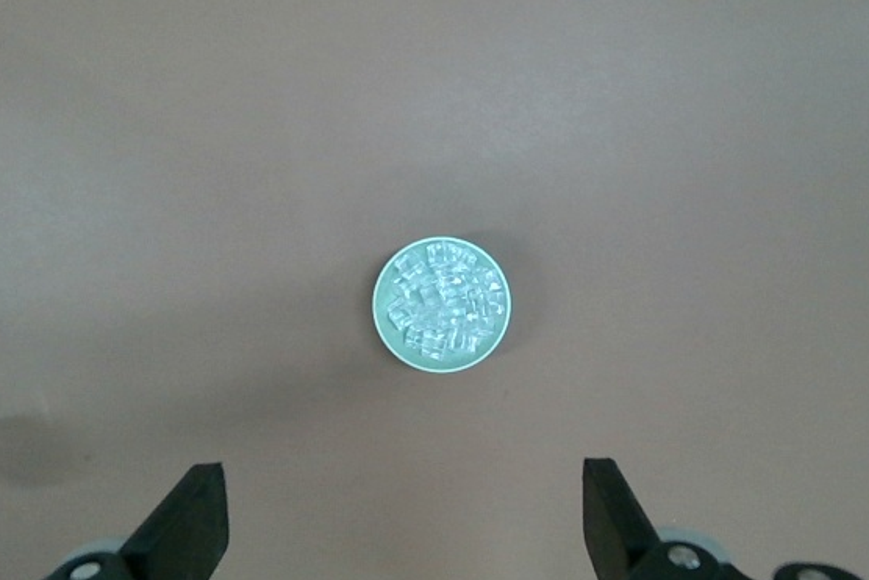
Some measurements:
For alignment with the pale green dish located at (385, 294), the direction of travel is left.
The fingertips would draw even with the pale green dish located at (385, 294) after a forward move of 17.1 inches.
